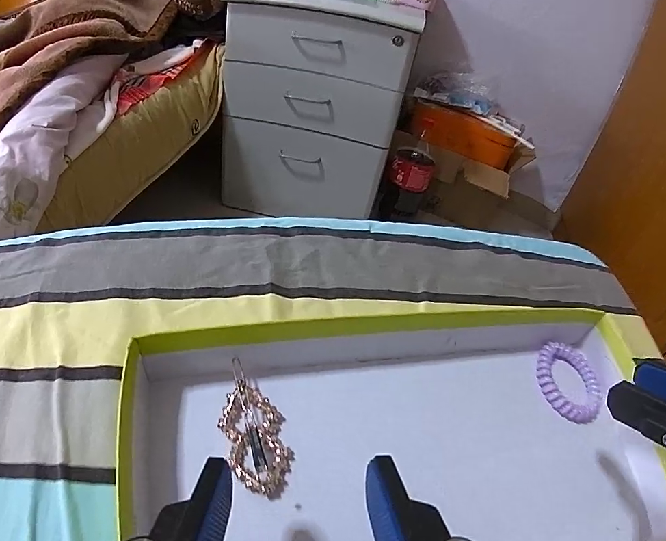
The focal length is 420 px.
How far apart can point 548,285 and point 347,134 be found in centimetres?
68.7

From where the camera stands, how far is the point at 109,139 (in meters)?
0.610

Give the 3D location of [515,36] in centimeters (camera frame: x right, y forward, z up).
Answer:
(53.5, 102.0, 71.4)

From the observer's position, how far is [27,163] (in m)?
0.413

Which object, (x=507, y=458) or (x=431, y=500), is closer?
(x=431, y=500)

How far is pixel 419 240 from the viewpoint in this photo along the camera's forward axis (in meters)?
0.289

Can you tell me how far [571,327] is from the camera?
23.6cm

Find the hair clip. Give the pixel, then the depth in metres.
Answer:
(257, 437), 0.161 metres

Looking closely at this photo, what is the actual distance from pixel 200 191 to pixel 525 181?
1.027m

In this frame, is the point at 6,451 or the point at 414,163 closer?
the point at 6,451

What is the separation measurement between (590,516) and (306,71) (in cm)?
85.9

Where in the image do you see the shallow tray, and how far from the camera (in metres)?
(139, 410), 0.152 metres

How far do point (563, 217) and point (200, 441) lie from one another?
4.629 ft

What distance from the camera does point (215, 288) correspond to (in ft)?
0.739

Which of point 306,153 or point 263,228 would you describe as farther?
point 306,153

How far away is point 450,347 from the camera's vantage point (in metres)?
0.217

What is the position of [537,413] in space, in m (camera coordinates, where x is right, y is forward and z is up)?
(0.116, 0.206, -0.074)

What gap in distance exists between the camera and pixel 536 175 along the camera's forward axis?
128.2 cm

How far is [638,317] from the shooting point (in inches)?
11.78
